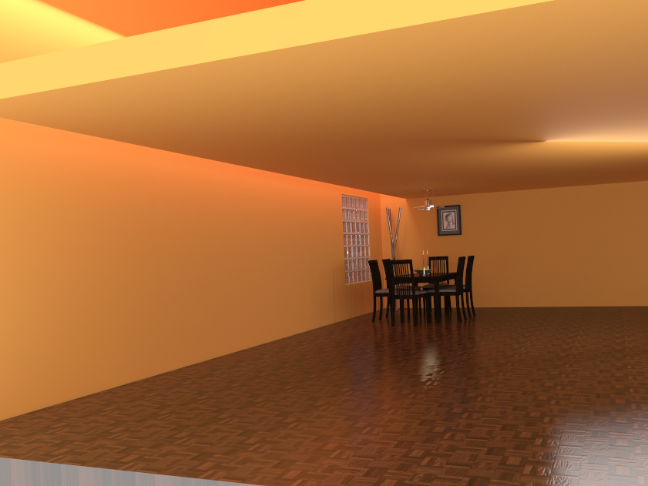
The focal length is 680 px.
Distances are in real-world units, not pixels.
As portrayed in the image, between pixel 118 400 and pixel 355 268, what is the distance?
5.62 metres

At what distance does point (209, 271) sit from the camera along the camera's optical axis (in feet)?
20.4

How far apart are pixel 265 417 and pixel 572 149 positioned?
3.69 metres

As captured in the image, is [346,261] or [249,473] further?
[346,261]

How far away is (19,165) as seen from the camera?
4280 millimetres

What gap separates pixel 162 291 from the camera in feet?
18.3

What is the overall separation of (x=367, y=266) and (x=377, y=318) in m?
1.17

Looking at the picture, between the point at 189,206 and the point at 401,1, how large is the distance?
3840 millimetres

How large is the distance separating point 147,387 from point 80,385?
481mm

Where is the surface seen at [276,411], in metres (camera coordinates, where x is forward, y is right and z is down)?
(3.98, -0.28, 0.99)

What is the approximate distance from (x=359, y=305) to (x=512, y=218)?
2.61 meters

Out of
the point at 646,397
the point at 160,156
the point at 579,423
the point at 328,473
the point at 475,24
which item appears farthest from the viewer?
the point at 160,156

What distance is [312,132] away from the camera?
4503 millimetres

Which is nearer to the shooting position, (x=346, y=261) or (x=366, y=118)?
(x=366, y=118)

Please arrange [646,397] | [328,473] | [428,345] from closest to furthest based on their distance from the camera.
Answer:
[328,473] → [646,397] → [428,345]

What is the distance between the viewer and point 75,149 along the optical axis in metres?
4.74

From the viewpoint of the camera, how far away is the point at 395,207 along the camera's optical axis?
10794 millimetres

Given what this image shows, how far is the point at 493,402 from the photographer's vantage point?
3.99 metres

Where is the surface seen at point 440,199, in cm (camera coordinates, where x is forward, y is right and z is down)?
(1052, 179, -67)

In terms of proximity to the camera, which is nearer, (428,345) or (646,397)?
(646,397)

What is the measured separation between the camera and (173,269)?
5.72 metres

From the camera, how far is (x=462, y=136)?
4967 mm

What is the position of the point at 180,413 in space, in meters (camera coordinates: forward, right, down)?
(4.05, -0.85, 1.01)
